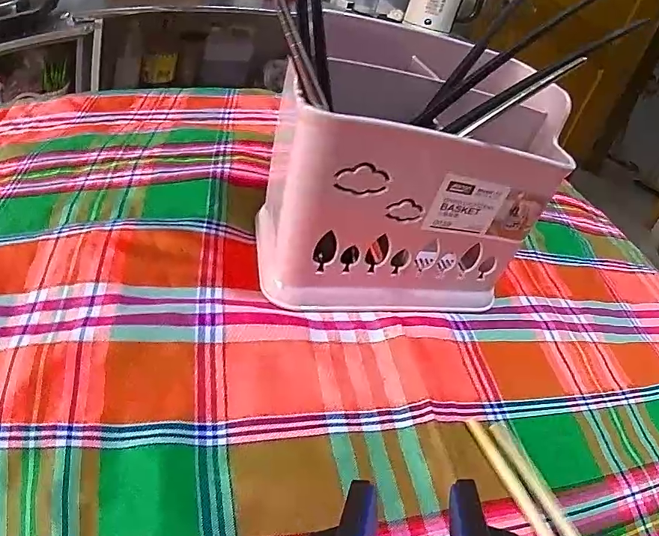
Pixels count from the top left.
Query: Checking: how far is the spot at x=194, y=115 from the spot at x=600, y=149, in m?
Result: 3.354m.
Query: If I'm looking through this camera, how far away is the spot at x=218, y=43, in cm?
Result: 136.1cm.
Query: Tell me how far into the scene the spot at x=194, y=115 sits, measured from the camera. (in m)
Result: 0.449m.
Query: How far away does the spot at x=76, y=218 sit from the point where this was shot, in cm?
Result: 26.5cm.
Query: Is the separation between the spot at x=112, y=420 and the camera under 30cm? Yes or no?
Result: Yes.
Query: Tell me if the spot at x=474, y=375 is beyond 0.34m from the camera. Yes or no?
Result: No.
